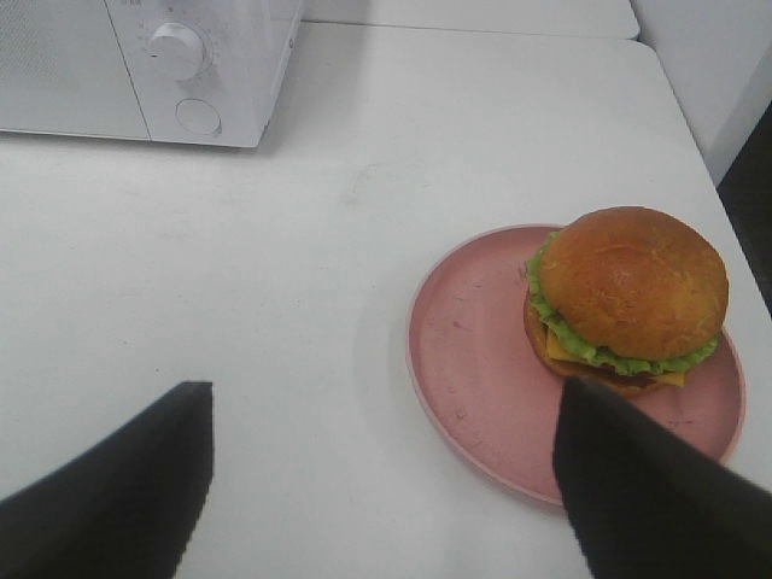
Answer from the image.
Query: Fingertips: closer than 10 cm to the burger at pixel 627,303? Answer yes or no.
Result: no
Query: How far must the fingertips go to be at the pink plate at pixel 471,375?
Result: 27.7 cm
